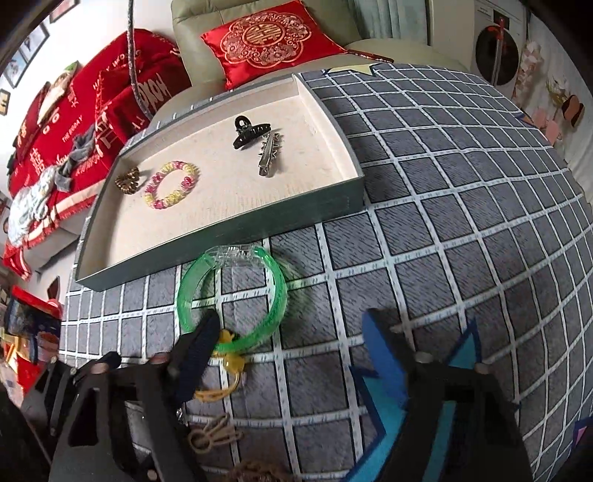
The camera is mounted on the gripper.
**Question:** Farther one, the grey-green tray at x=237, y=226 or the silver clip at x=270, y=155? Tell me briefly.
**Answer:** The farther one is the silver clip.

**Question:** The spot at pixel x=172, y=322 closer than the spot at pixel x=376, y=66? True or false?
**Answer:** true

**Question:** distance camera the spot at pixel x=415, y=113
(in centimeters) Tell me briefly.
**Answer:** About 19 centimetres.

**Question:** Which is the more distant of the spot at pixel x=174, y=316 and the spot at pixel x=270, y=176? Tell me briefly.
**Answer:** That's the spot at pixel x=270, y=176.

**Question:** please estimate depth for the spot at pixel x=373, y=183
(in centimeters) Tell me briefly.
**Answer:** 16 centimetres from the camera.

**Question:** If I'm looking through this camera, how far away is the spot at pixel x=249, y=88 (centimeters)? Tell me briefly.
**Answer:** 23 centimetres.

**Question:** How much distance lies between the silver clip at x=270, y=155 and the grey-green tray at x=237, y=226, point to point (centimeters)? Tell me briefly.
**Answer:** Around 9 centimetres, point to point.

